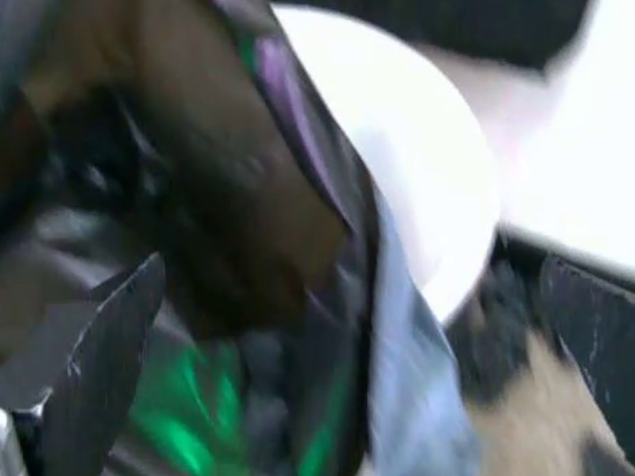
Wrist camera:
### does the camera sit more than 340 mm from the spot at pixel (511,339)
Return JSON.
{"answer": true}

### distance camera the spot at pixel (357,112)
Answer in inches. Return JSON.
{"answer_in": 14.2}

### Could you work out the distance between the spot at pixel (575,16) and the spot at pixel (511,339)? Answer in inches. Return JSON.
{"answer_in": 10.6}

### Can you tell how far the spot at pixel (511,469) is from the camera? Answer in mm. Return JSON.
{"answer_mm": 444}

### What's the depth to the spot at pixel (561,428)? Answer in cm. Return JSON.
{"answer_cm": 47.2}

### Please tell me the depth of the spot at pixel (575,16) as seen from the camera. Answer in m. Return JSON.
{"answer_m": 0.378}

